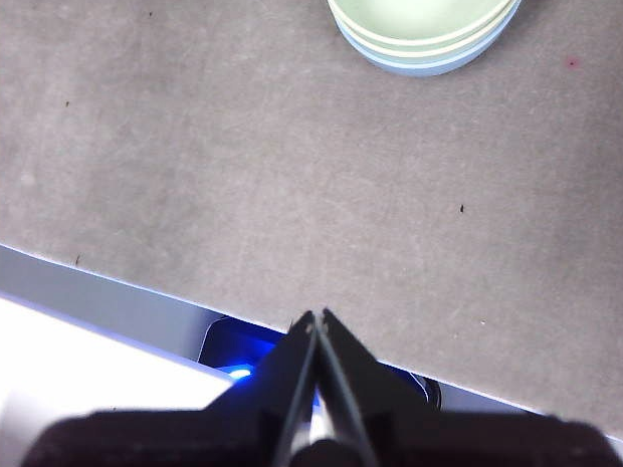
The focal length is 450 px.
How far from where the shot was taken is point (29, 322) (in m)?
0.44

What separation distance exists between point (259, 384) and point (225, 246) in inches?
12.38

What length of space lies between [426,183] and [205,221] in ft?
0.63

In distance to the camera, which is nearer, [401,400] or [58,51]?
[401,400]

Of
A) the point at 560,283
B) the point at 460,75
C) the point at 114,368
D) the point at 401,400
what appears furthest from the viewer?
the point at 114,368

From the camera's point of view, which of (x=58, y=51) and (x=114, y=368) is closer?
(x=114, y=368)

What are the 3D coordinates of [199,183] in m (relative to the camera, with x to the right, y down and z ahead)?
(-0.100, -0.045, 0.408)

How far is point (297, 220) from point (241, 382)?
0.29m

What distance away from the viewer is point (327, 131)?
1.252ft

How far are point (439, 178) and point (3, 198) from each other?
428 mm

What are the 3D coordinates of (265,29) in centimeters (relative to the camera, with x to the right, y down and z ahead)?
(-4.1, -18.3, 40.8)

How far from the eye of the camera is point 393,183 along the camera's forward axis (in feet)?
1.19

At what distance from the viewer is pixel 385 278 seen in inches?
14.00

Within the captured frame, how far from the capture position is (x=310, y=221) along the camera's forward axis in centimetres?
37.7

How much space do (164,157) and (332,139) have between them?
0.16m

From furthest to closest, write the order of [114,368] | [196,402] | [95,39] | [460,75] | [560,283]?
[95,39]
[114,368]
[196,402]
[460,75]
[560,283]

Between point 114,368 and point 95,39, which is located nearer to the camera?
point 114,368

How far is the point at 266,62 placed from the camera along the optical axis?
1.326 ft

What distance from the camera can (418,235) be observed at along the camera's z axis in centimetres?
35.2

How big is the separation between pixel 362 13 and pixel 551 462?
376mm

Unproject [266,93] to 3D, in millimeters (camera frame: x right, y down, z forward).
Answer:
(-39, -123, 401)

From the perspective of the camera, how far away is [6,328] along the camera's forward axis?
45.0cm

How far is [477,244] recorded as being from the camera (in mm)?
340
